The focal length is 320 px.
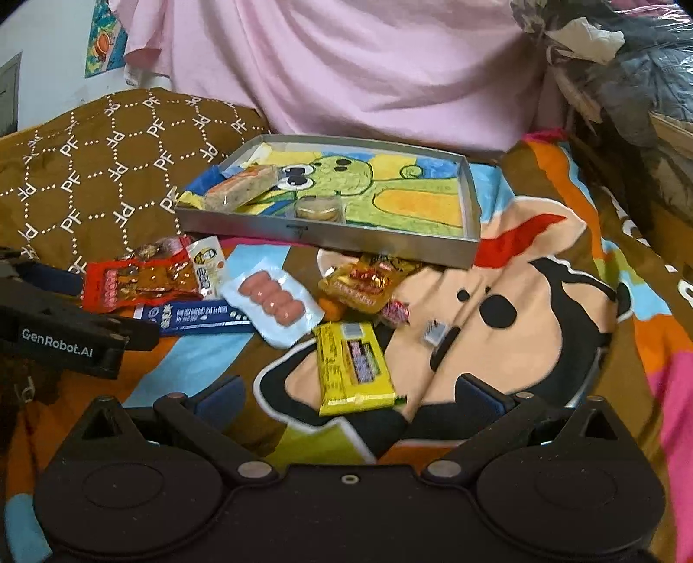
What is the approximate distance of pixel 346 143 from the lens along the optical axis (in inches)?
19.25

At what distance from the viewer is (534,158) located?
0.401 meters

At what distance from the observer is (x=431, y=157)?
1.546 ft

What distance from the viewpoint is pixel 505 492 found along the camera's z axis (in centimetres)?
4.6

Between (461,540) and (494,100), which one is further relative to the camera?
(494,100)

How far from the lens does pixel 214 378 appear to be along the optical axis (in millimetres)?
226

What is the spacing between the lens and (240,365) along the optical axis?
0.247m

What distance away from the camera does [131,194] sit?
34.6 centimetres

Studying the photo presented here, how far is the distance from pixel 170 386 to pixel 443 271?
0.278 meters

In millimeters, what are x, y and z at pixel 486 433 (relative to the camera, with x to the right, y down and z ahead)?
(32, 32, 68)

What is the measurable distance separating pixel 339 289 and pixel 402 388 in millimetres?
103

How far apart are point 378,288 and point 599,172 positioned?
1.377ft

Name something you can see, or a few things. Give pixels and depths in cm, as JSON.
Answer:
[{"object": "red packet", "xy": [139, 282], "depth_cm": 28.0}, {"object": "sausage pack", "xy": [271, 301], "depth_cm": 28.4}, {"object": "gold packet", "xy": [368, 282], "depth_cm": 29.7}, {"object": "round gold snack", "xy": [318, 210], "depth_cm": 33.6}, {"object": "shallow metal tray", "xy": [470, 204], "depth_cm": 36.7}, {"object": "wrapped bar", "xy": [243, 189], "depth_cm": 35.0}]

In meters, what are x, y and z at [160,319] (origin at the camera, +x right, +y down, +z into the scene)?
(-0.178, 0.020, 0.265)

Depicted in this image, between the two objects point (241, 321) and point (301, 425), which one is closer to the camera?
point (301, 425)

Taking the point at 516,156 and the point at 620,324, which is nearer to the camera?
the point at 620,324

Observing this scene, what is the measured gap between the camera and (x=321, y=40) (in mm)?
453

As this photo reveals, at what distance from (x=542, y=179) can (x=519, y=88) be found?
0.880 feet
